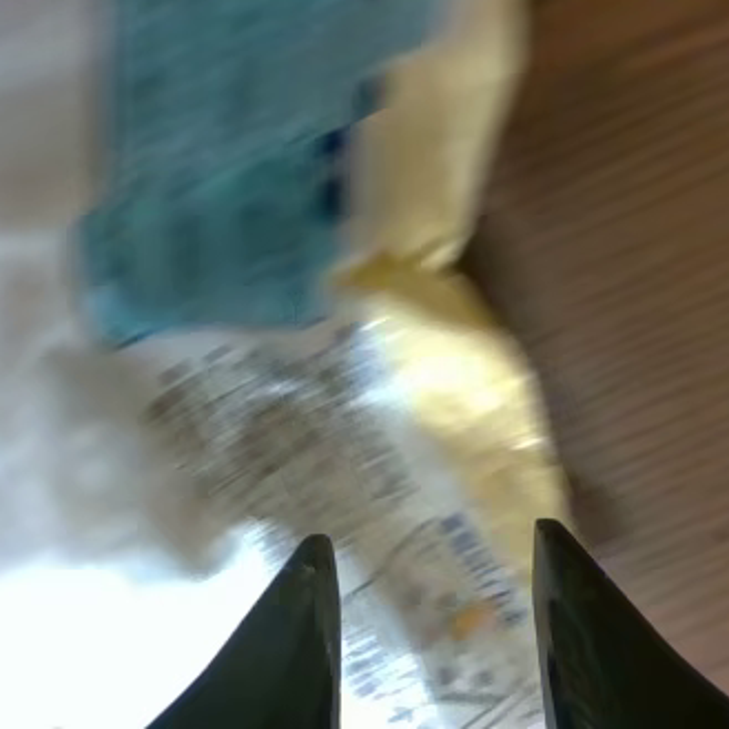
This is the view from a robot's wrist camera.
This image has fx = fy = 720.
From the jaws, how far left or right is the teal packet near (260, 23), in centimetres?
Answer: Roughly 2.5 cm to the left for the teal packet near (260, 23).
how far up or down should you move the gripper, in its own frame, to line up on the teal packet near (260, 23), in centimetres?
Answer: The gripper's vertical error to the teal packet near (260, 23), expressed in its own frame, is 6.8 cm up.
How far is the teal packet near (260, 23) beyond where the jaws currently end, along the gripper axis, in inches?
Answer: Roughly 2.1 in ahead of the tips.
